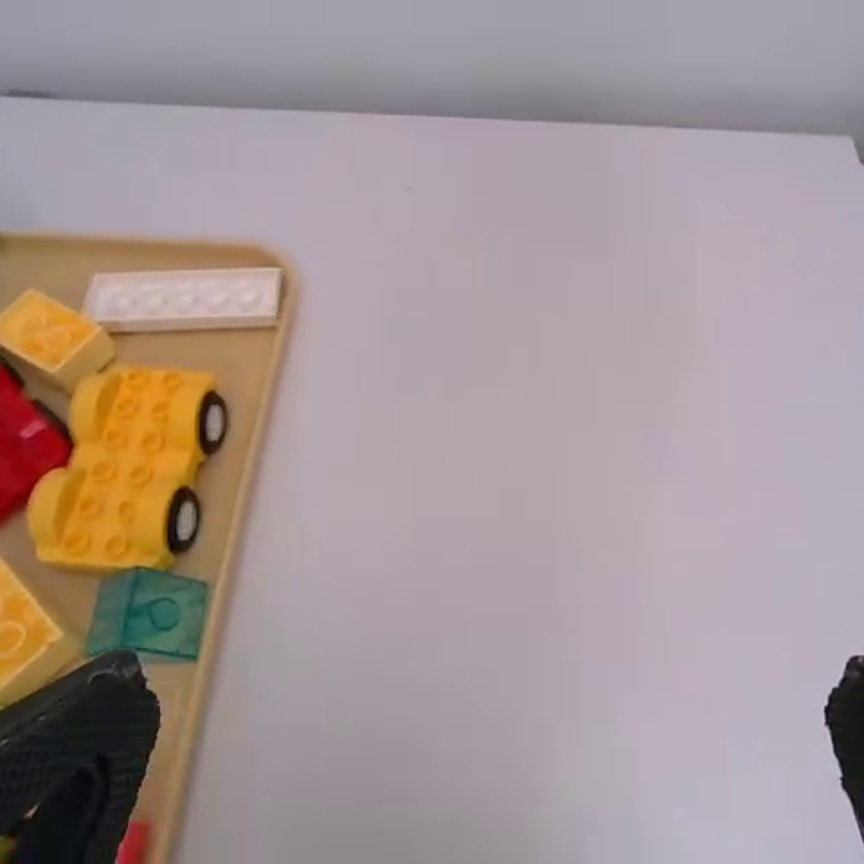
Operator: Any idea how wide the translucent teal brick at column 150, row 616 is in cm? Tell me briefly.
Robot: About 4 cm across.
Operator: Depth estimate for the translucent teal brick at column 150, row 616, please. Give it in cm. Answer in a sentence.
Robot: The camera is 27 cm from the translucent teal brick at column 150, row 616.
